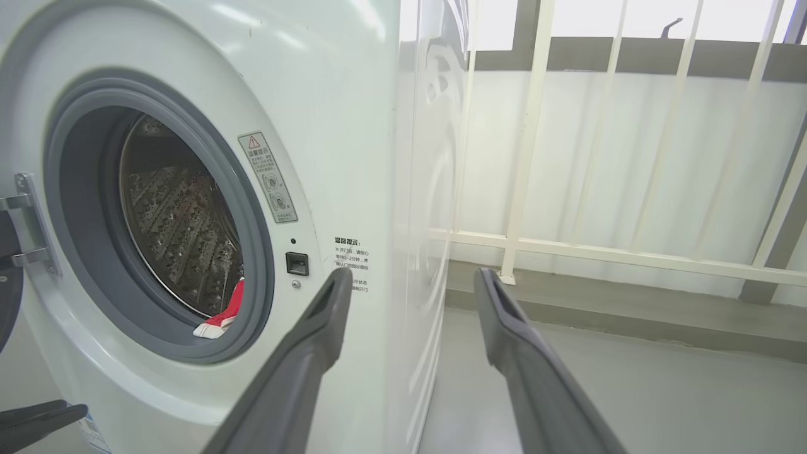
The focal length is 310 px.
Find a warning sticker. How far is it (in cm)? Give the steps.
Position in the image: (253, 142)
Opposite edges: (249, 133), (289, 221)
Span in the image = sqrt((289 - 249)^2 + (221 - 133)^2) = 97 px
Physical span ≈ 8.3 cm
Depth = focal length * physical span / span in the image = 310 * 8.3 / 97 = 26.5 cm
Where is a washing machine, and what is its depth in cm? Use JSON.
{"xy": [231, 128], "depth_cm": 26.8}
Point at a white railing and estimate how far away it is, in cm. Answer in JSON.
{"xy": [628, 256], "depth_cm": 102.5}
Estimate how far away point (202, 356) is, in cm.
37.3
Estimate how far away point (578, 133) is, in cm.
101.2
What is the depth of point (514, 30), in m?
0.932
